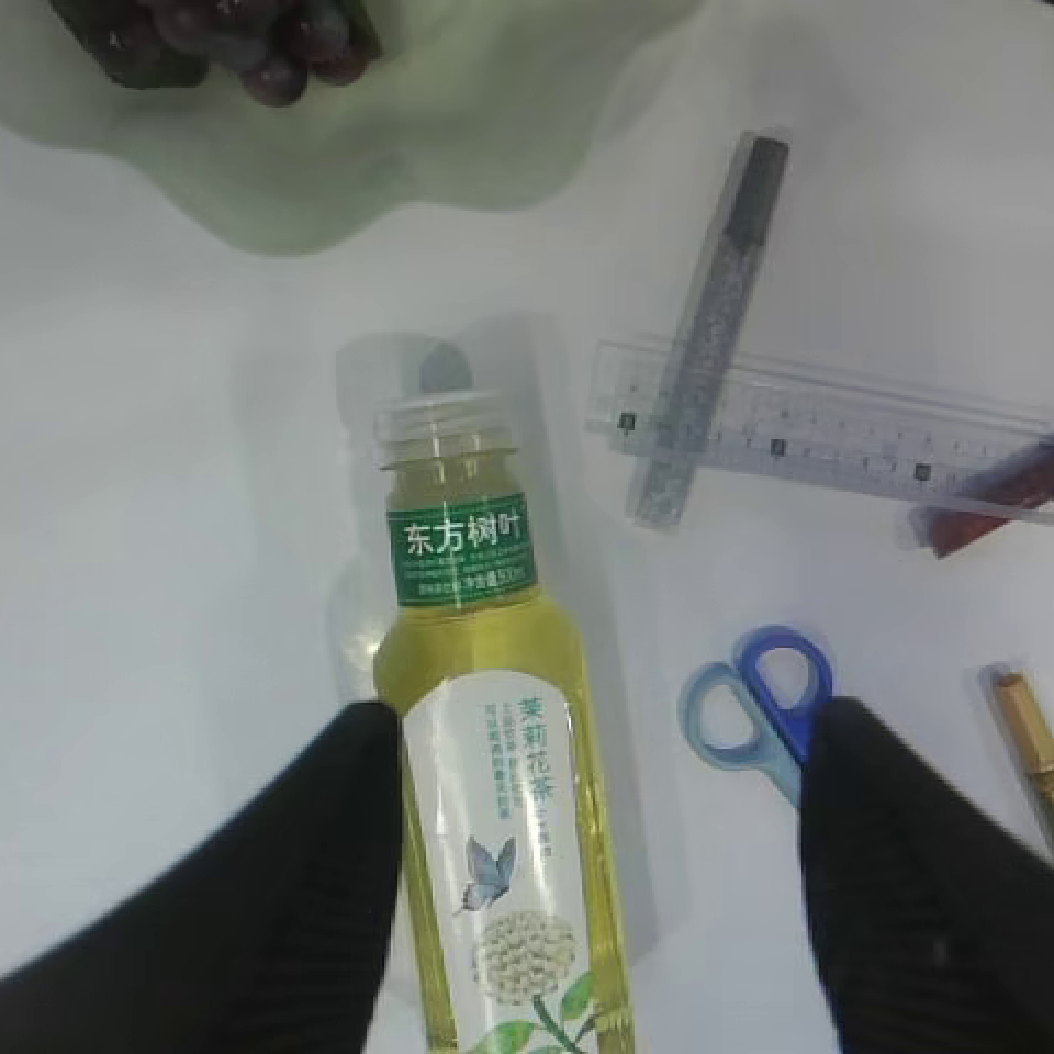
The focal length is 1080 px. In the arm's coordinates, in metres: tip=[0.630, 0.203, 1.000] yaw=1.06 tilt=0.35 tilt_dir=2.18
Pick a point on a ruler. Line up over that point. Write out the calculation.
Ruler: at (793, 422)
Where the gripper would land: (488, 573)
Offset right in the image ≈ 0.105 m
Offset up in the image ≈ 0.043 m
Image right, in the arm's axes = (cos(yaw), sin(yaw)) = (cos(1.06), sin(1.06)) = (0.489, 0.872)
Image up, in the arm's axes = (-sin(yaw), cos(yaw)) = (-0.872, 0.489)
Move = offset right × image right + offset up × image up = 0.105 × (0.489, 0.872) + 0.043 × (-0.872, 0.489) = (0.014, 0.113) m
Target = tip + move = (0.630, 0.203) + (0.014, 0.113) = (0.644, 0.316) m
Length of the move = √(0.014² + 0.113²) = 0.114 m
Lined up already (within 0.02 m)? 0.114 ≥ 0.02, so no
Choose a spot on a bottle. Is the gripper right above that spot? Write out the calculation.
Bottle: at (481, 659)
Where the gripper would land: (488, 573)
Offset right in the image ≈ -0.001 m
Offset up in the image ≈ -0.022 m
Image right, in the arm's axes = (cos(yaw), sin(yaw)) = (cos(1.06), sin(1.06)) = (0.489, 0.872)
Image up, in the arm's axes = (-sin(yaw), cos(yaw)) = (-0.872, 0.489)
Move = offset right × image right + offset up × image up = -0.001 × (0.489, 0.872) + (-0.022) × (-0.872, 0.489) = (0.019, -0.012) m
Target = tip + move = (0.630, 0.203) + (0.019, -0.012) = (0.649, 0.191) m
Length of the move = √(0.019² + (-0.012)²) = 0.022 m
Lined up (within 0.02 m)? 0.022 ≥ 0.02, so no
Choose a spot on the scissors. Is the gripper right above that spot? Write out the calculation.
Scissors: at (780, 747)
Where the gripper would land: (488, 573)
Offset right in the image ≈ 0.102 m
Offset up in the image ≈ -0.065 m
Image right, in the arm's axes = (cos(yaw), sin(yaw)) = (cos(1.06), sin(1.06)) = (0.489, 0.872)
Image up, in the arm's axes = (-sin(yaw), cos(yaw)) = (-0.872, 0.489)
Move = offset right × image right + offset up × image up = 0.102 × (0.489, 0.872) + (-0.065) × (-0.872, 0.489) = (0.107, 0.057) m
Target = tip + move = (0.630, 0.203) + (0.107, 0.057) = (0.737, 0.260) m
Length of the move = √(0.107² + 0.057²) = 0.121 m
Lined up (within 0.02 m)? 0.121 ≥ 0.02, so no
